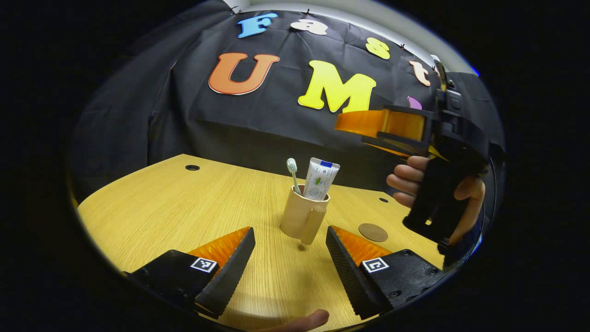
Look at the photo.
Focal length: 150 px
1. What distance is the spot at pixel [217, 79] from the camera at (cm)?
46.9 cm.
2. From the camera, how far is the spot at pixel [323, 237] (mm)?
255 mm.
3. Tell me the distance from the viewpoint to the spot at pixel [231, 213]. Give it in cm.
26.1 cm.
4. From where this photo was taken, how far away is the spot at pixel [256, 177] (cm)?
51.2 cm.
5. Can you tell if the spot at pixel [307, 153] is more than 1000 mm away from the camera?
No.
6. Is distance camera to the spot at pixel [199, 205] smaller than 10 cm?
No.
